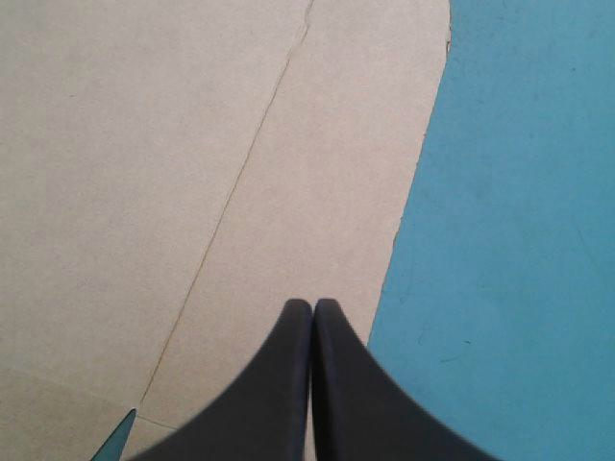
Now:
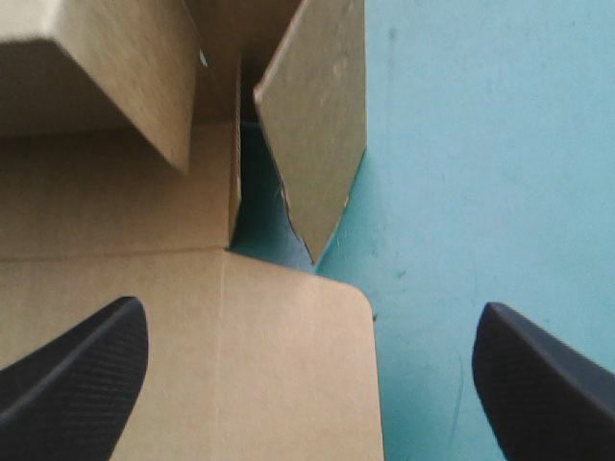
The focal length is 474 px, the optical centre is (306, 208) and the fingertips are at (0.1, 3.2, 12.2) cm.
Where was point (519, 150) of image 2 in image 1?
[491, 168]
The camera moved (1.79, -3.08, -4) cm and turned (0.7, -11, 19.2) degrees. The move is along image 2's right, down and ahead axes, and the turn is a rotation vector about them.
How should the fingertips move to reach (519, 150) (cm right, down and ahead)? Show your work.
Match in image 1: (491, 168)
Lens distortion: small
Without the rotation = (491, 168) rotated by (-0.7, 11, -19.2) degrees = (578, 90)
Shift in y = 90 − 150 = -60 px
Pixels from centre = 90 − 208 = -118 px
Depth = (focal length × move down − pixels from centre × move ahead) ÷ shift = (474 × (-3.08) − (-118) × (-4)) ÷ (-60) = (-1459.92 − 472) ÷ (-60) = -1931.92 ÷ (-60) = 32.2 cm
Right of the camera = (x − centre x) × depth ÷ focal length = (519 − 306) × 32.2 ÷ 474 = 14.5 cm
Down from the camera = (y − centre y) × depth ÷ focal length = (150 − 208) × 32.2 ÷ 474 = -3.9 cm
Offset = (right, down, depth) − fingertips = (14.5, -3.9, 32.2) − (0.1, 3.2, 12.2) = (14.4, -7.1, 20.0) cm
Would the fingertips close on that exact spot? no
